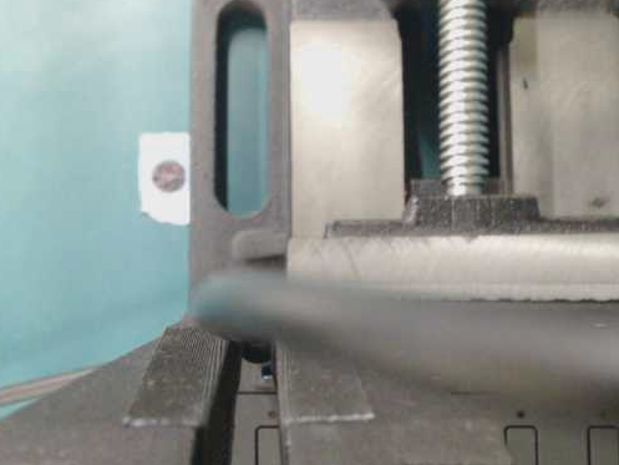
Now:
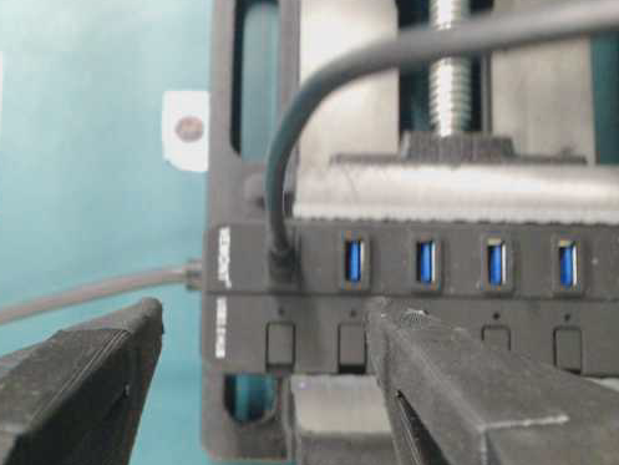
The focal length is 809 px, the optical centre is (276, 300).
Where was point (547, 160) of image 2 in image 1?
[578, 223]
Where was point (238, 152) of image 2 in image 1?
[224, 205]
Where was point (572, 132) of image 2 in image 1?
[604, 180]
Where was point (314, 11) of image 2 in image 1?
[306, 42]
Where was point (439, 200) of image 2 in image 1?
[452, 275]
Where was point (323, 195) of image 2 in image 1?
[318, 275]
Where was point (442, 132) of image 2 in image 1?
[455, 191]
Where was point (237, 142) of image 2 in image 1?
[222, 193]
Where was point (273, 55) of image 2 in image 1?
[261, 89]
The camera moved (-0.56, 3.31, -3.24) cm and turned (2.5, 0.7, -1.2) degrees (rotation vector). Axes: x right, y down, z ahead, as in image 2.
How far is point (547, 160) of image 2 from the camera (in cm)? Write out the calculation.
In image 1: (578, 223)
Lens distortion: small
With the camera's turn undone = (578, 223) rotated by (-2.5, -0.7, 1.2) degrees = (567, 265)
Disparity in y = 265 - 160 = 105 px
Pixels from centre = 265 - 300 = -35 px
Depth = (focal length * move down - pixels from centre * move ahead) / disparity = (809 * 3.31 - (-35) * (-3.24)) / 105 = (2677.79 - 113.4) / 105 = 2564.39 / 105 = 24.4 cm
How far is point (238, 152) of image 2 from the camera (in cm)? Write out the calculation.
In image 1: (224, 205)
Lens distortion: small
With the camera's turn undone = (224, 205) rotated by (-2.5, -0.7, 1.2) degrees = (216, 239)
Disparity in y = 239 - 152 = 87 px
Pixels from centre = 239 - 300 = -61 px
Depth = (focal length * move down - pixels from centre * move ahead) / disparity = (809 * 3.31 - (-61) * (-3.24)) / 87 = (2677.79 - 197.64) / 87 = 2480.15 / 87 = 28.5 cm
